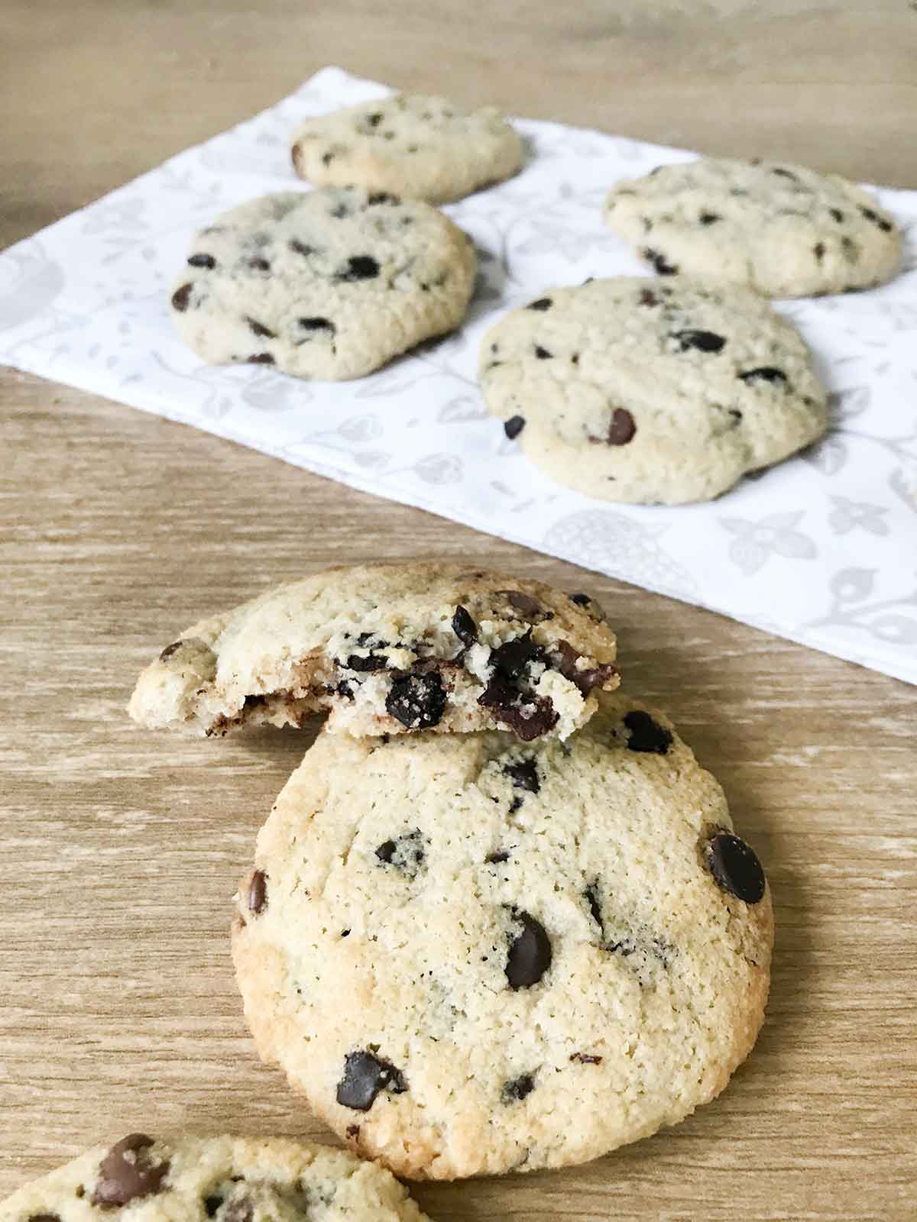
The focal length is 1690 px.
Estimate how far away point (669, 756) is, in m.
0.27
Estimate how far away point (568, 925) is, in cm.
24.1
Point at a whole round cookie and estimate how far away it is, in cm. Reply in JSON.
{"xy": [504, 942], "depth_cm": 23.8}
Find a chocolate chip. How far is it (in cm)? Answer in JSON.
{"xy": [128, 1172], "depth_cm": 22.2}
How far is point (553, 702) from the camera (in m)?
0.25
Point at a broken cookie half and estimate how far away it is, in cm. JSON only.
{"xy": [389, 655], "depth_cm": 25.0}
